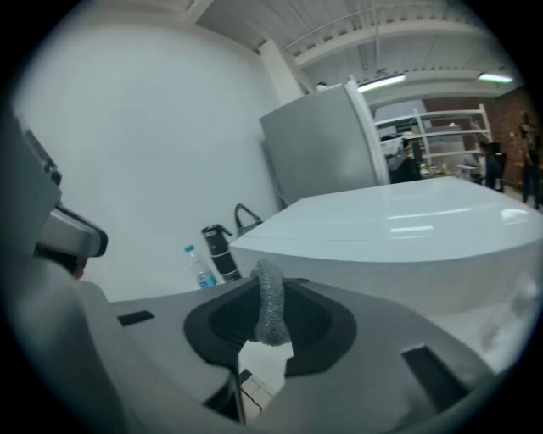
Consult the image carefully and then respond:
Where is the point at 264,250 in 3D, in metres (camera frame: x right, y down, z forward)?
(-0.010, 0.041, 0.151)

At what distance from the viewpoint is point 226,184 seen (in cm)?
58.1

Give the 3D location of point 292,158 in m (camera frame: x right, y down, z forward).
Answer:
(0.106, -0.310, 0.639)

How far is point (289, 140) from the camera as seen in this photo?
610 millimetres

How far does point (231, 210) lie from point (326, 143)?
55.3 centimetres

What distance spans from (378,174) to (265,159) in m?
0.66

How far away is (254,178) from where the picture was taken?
0.72 metres

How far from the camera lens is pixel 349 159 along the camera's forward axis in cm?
51.1

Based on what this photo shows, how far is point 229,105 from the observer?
0.64m

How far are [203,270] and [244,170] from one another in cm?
53.3

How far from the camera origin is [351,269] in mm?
92

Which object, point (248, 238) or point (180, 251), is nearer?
point (248, 238)

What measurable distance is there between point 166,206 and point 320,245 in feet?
1.64

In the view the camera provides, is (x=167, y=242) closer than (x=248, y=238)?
No

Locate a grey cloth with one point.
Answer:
(270, 304)

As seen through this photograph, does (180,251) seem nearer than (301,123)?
Yes

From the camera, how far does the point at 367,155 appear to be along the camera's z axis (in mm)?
465

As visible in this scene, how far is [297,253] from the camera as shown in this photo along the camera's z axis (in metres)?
0.13
